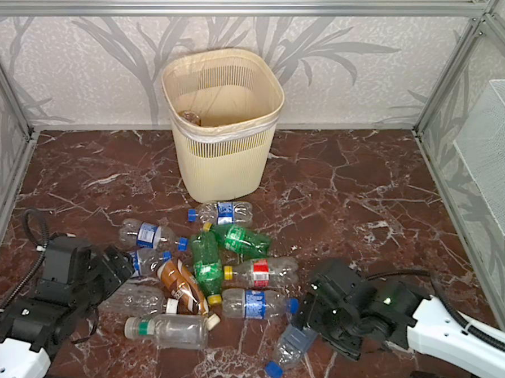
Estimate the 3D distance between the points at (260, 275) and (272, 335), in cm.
12.2
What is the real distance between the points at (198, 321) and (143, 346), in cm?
12.3
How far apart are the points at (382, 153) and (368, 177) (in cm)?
10.2
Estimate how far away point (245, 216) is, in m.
0.998
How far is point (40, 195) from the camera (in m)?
1.093
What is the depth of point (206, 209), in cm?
102.9
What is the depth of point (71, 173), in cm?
114.1
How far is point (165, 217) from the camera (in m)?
1.046
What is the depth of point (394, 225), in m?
1.032
